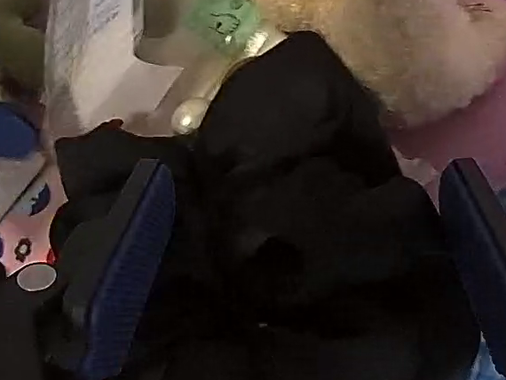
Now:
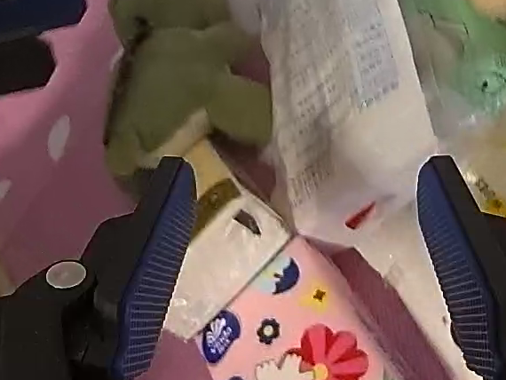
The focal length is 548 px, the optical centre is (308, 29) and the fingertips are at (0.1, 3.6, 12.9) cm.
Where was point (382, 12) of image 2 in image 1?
out of view
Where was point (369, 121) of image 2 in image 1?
[94, 48]
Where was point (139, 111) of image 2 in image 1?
out of view
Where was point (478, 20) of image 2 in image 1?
out of view
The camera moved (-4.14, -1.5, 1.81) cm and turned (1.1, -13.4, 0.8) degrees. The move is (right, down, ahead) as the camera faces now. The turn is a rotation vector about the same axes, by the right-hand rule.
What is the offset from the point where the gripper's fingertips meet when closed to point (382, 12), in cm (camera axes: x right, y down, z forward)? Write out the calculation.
Match in image 1: out of view, so can't triangulate
Estimated depth ≈ 16.0 cm
Right of the camera = (x - centre x) * depth / focal length = (382 - 308) * 16.0 / 548 = 2.2 cm
Down from the camera = (y - centre y) * depth / focal length = (12 - 29) * 16.0 / 548 = -0.5 cm
From the fingertips = (right, down, depth) - fingertips = (2.2, -0.5, 16.0) - (0.1, 3.6, 12.9) = (2.1, -4.1, 3.1) cm
Would the fingertips close on that exact spot? no
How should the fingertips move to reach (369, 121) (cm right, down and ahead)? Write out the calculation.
Match in image 1: (94, 48)
Lens distortion: too large to triangulate
Estimated depth ≈ 14.2 cm
Right of the camera = (x - centre x) * depth / focal length = (369 - 308) * 14.2 / 548 = 1.6 cm
Down from the camera = (y - centre y) * depth / focal length = (121 - 29) * 14.2 / 548 = 2.4 cm
From the fingertips = (right, down, depth) - fingertips = (1.6, 2.4, 14.2) - (0.1, 3.6, 12.9) = (1.5, -1.2, 1.3) cm
Would the fingertips close on that exact spot? no
